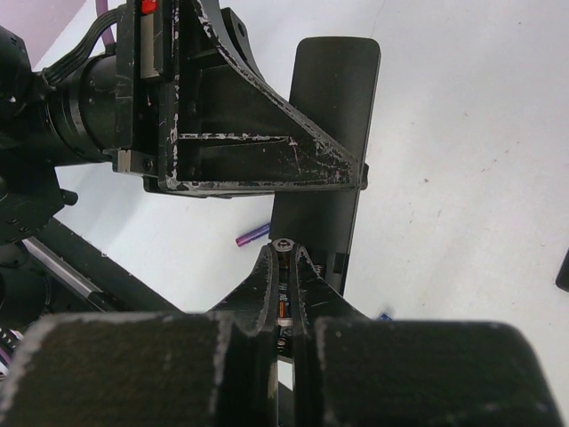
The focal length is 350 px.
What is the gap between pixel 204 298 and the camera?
370 mm

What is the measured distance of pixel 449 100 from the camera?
37.9 centimetres

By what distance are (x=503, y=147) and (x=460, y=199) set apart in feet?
0.24

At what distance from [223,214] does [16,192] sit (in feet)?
0.68

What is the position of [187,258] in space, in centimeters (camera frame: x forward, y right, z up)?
(38.6, -11.3, -4.7)

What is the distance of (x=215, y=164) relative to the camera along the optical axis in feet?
0.54

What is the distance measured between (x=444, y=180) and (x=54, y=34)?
2.055 ft

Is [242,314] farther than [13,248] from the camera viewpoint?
No

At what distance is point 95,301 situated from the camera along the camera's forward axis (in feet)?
1.27

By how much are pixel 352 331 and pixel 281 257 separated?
0.327 ft

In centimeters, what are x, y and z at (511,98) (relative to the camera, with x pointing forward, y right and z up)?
(36.6, 23.8, 12.5)

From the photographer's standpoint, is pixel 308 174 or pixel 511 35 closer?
pixel 308 174

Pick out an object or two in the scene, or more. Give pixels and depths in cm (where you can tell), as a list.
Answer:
- purple-blue battery (252, 235): 37.0 cm
- silvery-dark battery (284, 304)

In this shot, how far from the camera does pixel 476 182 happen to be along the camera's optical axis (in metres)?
0.35

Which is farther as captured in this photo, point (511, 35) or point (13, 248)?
point (13, 248)

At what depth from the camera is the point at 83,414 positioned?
3.0 cm

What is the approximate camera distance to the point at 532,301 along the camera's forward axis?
312 mm

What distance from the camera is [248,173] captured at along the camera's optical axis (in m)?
0.16
